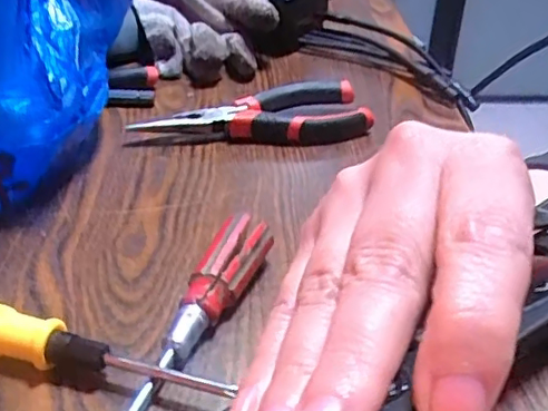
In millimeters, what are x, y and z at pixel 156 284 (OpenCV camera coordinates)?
(-57, 38, 314)

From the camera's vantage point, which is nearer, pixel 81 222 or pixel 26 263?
pixel 26 263

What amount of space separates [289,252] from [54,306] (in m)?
0.12

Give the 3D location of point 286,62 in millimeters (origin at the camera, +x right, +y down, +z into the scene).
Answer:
(11, -120, 554)

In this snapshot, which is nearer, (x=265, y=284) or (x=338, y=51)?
(x=265, y=284)

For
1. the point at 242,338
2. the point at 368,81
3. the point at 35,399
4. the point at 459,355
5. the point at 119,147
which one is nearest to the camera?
the point at 459,355

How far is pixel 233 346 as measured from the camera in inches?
11.07

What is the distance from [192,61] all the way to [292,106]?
0.10m

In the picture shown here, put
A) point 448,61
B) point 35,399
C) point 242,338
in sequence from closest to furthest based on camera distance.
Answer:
point 35,399
point 242,338
point 448,61

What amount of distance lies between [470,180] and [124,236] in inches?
9.20

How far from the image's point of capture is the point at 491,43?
73.02 inches

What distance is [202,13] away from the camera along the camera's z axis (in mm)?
548

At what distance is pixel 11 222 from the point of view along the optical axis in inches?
13.72

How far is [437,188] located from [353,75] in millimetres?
394

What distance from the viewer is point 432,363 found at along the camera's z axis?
114mm

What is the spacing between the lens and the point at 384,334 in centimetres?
12.7

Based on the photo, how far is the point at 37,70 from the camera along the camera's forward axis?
0.41 metres

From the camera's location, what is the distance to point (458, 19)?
1865mm

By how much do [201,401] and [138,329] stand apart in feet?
0.16

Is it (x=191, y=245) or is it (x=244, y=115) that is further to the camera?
(x=244, y=115)

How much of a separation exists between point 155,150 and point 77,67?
0.242 ft

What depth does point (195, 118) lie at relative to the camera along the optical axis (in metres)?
0.43

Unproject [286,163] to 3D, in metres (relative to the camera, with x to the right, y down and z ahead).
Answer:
(0.008, -0.027, 0.417)
